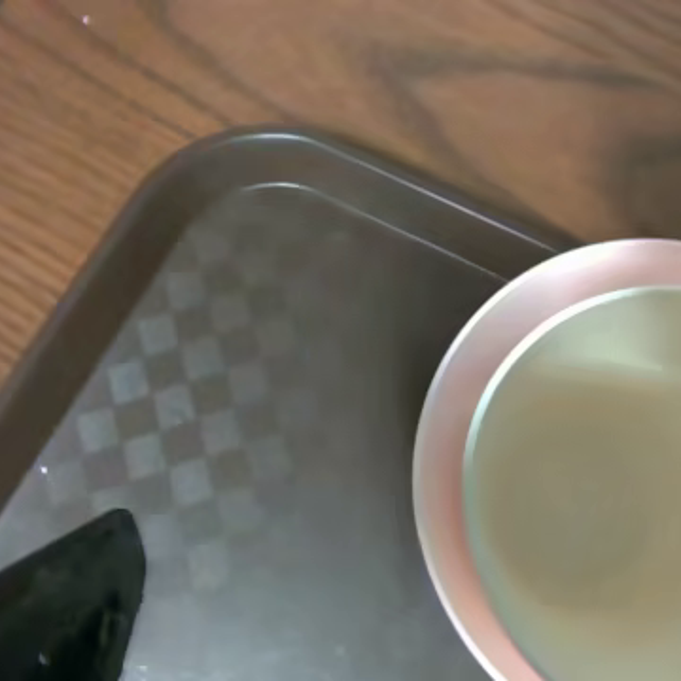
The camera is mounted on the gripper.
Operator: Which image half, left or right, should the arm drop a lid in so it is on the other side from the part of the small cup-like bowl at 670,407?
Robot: left
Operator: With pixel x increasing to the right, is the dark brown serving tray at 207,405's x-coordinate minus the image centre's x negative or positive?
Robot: negative
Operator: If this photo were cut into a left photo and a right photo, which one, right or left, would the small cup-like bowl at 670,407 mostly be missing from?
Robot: left
